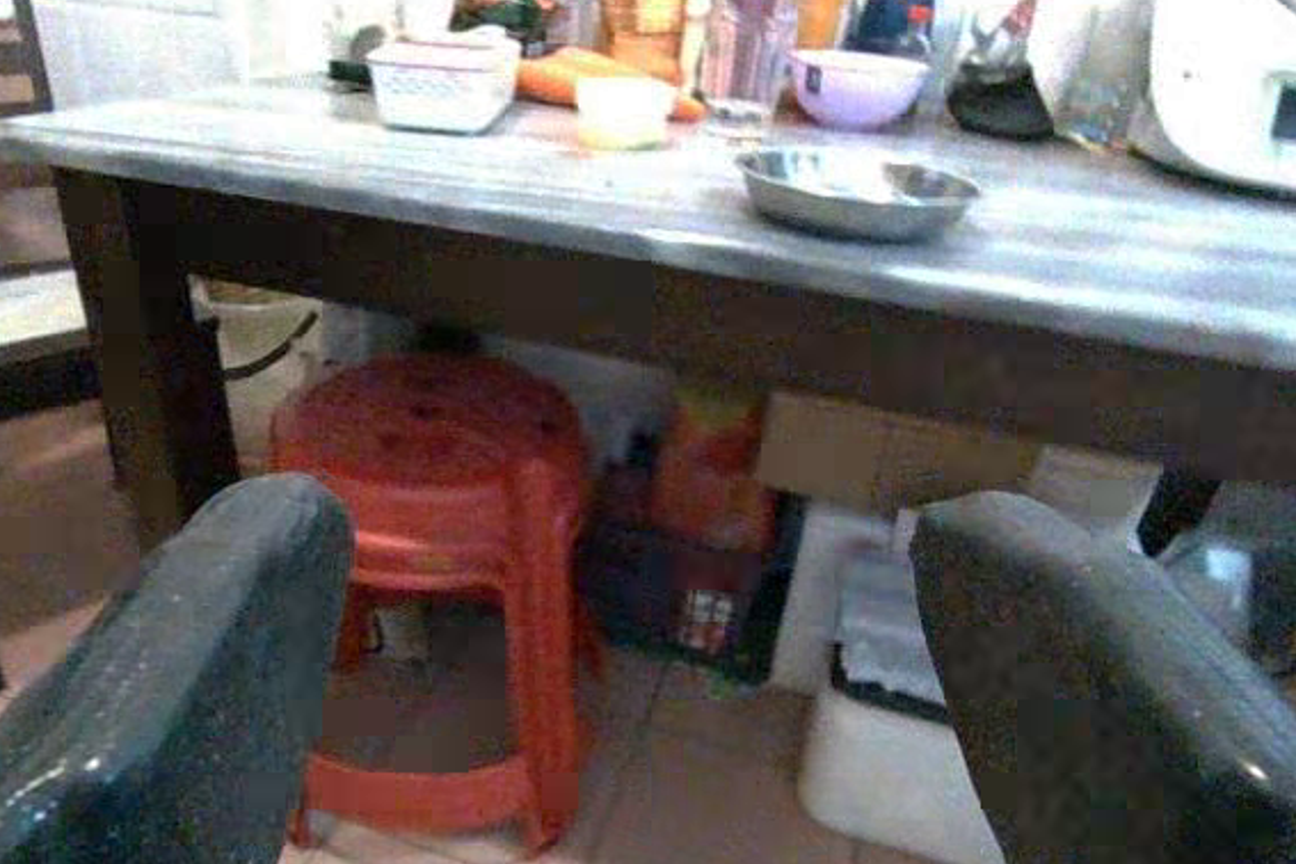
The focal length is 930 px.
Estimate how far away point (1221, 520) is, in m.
1.079
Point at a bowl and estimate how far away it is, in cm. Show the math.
Location: (860, 202)
Endpoints: (746, 180), (971, 205)
Span in pixels = √((971 − 746)² + (205 − 180)²) = 226 px
Physical span ≈ 13.1 cm
Depth = focal length × physical span / span in pixels = 930 × 13.1 / 226 = 53.9 cm
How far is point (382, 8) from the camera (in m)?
1.176
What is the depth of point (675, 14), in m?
1.009
